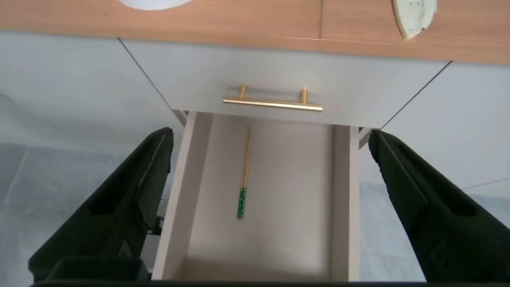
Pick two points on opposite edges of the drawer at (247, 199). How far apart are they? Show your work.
Actual size: about 36.5 cm
Edge pixels: (170, 195), (358, 205)
Apparent size = sqrt((358 - 170)^2 + (205 - 195)^2) = 188 px
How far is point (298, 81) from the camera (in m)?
0.408
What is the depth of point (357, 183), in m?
0.515
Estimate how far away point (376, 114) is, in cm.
48.9
